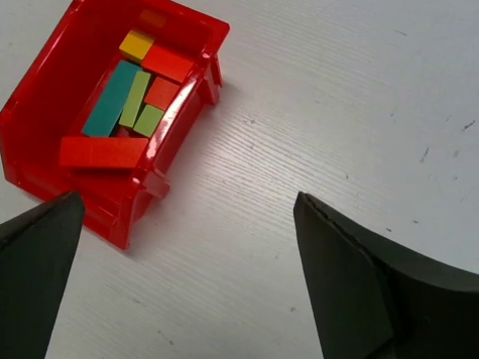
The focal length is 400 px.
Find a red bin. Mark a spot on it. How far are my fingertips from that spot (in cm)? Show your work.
Where the fingertips would meet: at (188, 202), depth ≈ 14.9 cm
Red bin: at (48, 77), depth ≈ 30.1 cm
Ahead = object depth - fingertip depth = 30.1 - 14.9 = 15.2 cm
Right of the fingertips ≈ -11.3 cm
Down from the fingertips ≈ -7.9 cm
Straight-line distance = √(ahead² + right² + down²) = √(15.2² + (-11.3)² + (-7.9)²) = 20.5 cm
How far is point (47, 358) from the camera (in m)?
0.318
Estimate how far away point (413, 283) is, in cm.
6.9
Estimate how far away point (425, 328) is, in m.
0.064
